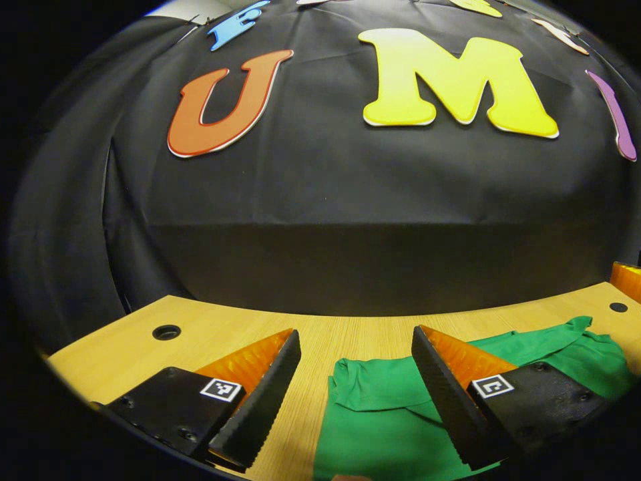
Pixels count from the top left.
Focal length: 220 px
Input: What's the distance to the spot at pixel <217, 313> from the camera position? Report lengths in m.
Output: ~0.321 metres
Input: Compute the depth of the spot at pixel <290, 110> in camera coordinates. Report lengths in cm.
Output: ~26.0 centimetres
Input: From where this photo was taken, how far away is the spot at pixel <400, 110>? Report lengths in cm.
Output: ~22.5 centimetres
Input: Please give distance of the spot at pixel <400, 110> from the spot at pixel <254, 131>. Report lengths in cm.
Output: ~21.4 centimetres
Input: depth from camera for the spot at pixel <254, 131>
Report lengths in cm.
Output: ~27.5 centimetres
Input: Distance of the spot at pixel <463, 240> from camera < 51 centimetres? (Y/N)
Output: Y
